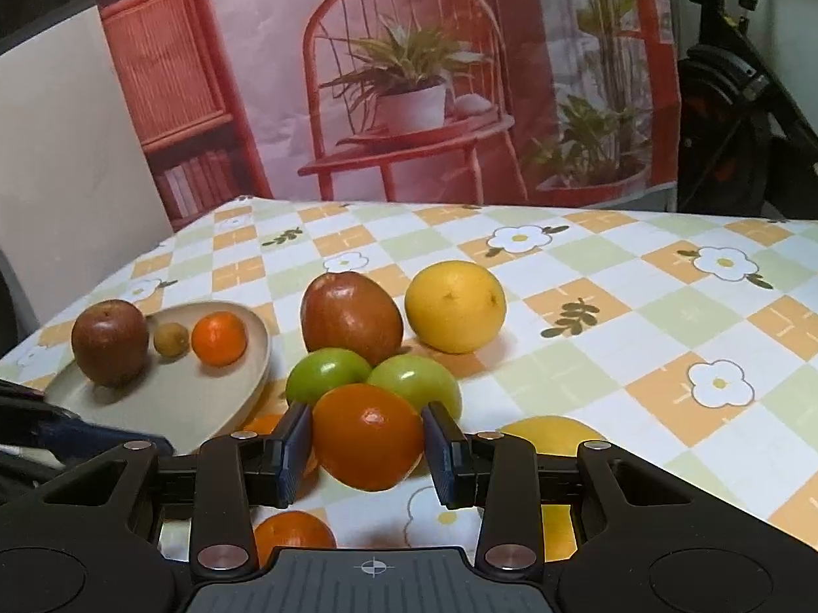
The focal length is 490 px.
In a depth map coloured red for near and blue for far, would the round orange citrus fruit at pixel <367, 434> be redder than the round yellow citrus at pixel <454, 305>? Yes
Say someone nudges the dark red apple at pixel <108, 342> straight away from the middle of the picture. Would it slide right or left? Left
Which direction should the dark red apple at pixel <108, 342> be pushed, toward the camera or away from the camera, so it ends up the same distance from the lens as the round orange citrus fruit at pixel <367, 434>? Toward the camera
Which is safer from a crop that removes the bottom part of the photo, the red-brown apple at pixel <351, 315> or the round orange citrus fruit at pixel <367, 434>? The red-brown apple
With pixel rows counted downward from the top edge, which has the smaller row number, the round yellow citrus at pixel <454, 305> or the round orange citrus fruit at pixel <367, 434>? The round yellow citrus
